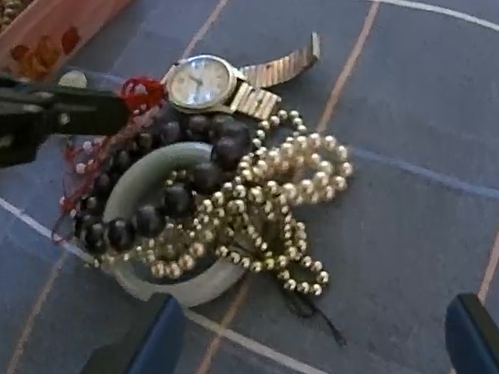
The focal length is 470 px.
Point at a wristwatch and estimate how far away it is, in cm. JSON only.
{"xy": [199, 83], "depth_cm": 22.3}
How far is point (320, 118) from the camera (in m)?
0.214
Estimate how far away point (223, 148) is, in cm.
18.2
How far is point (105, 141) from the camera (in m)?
0.221
